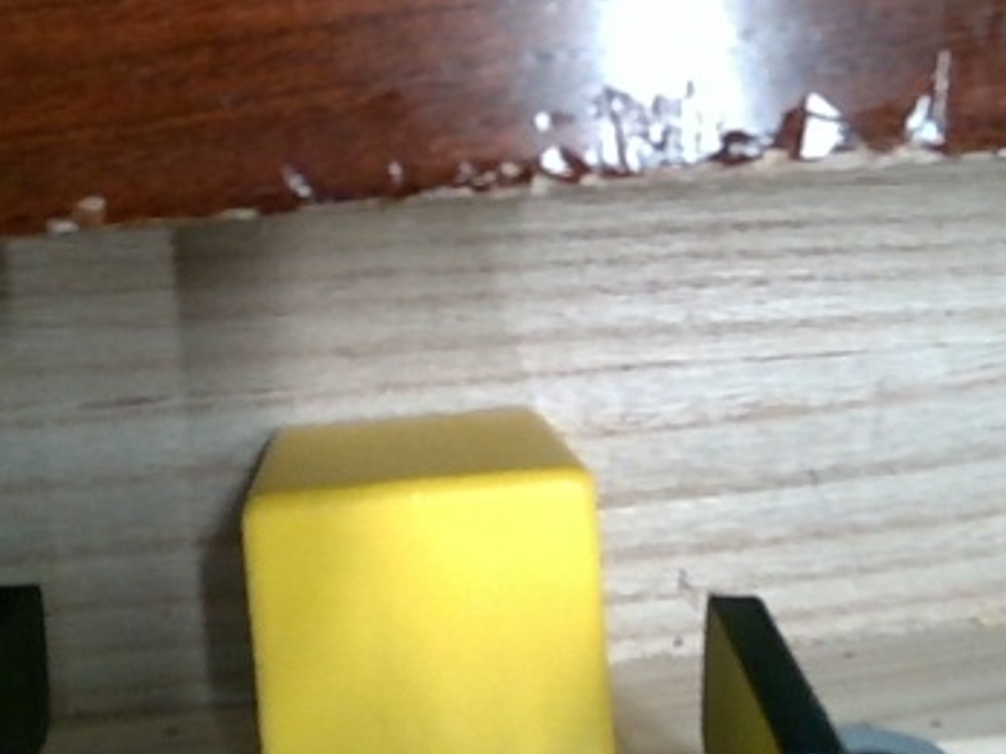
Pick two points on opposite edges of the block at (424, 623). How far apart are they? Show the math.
Actual span ≈ 4.8 cm
Opposite edges: (255, 638), (601, 609)
Apparent span = sqrt((601 - 255)^2 + (638 - 609)^2) = 347 px
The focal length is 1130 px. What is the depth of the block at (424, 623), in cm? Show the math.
Depth = focal length * actual span / apparent span = 1130 * 4.8 / 347 = 15.6 cm
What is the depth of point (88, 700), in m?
0.198
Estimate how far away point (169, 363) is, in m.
0.200
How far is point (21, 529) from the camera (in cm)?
19.8
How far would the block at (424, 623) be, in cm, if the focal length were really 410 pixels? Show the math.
Depth = focal length * actual span / apparent span = 410 * 4.8 / 347 = 5.7 cm
